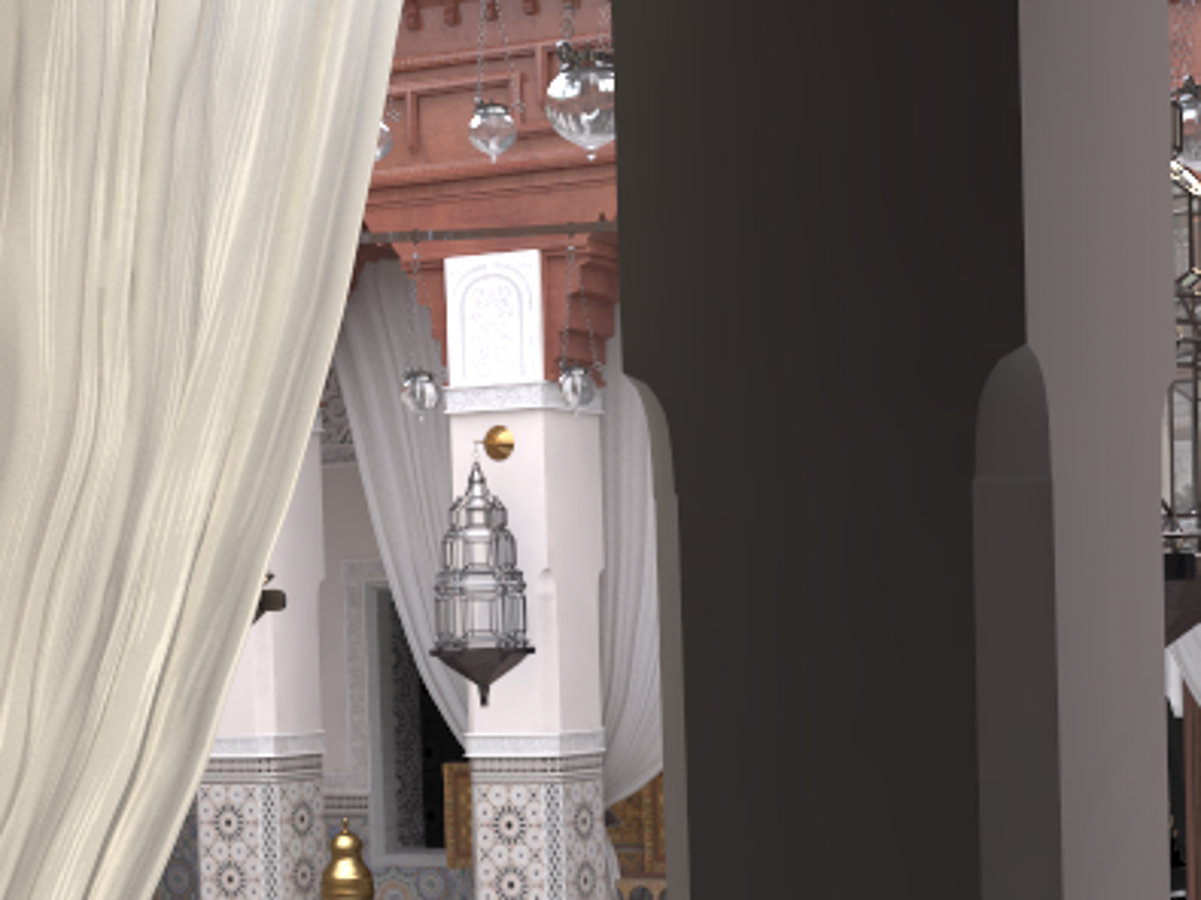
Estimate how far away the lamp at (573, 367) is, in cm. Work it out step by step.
Edge pixels: (568, 237), (597, 391)
True span: about 30.6 cm
Span in pixels = sqrt((597 - 568)^2 + (391 - 237)^2) = 157 px
Focal length: about 2700 px
Distance = focal length * true span / span in pixels = 2700 * 30.6 / 157 = 526.2 cm
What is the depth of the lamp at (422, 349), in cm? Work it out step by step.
Edge pixels: (422, 232), (420, 415)
True span: about 35.9 cm
Span in pixels = sqrt((422 - 420)^2 + (415 - 232)^2) = 183 px
Distance = focal length * true span / span in pixels = 2700 * 35.9 / 183 = 529.7 cm
